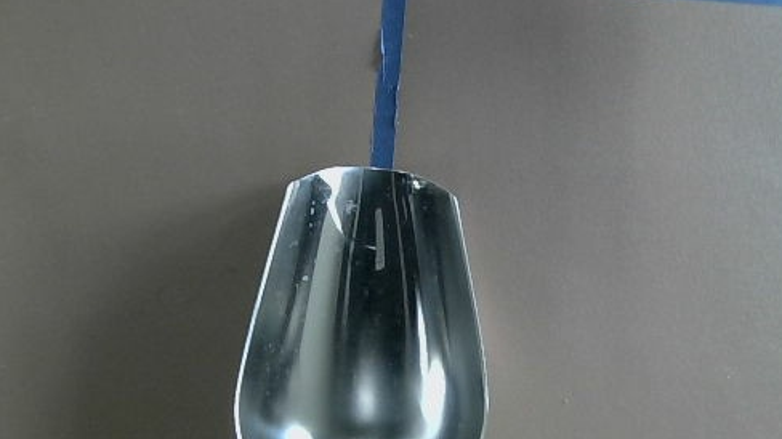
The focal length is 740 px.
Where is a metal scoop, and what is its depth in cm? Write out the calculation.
Position in the image: (359, 407)
Edge pixels: (238, 394), (482, 434)
Apparent span = √((482 - 238)² + (434 - 394)²) = 247 px
Real span ≈ 9.6 cm
Depth = focal length × real span / apparent span = 740 × 9.6 / 247 = 28.8 cm
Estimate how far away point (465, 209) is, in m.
0.325
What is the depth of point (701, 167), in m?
0.326
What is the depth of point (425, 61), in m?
0.323
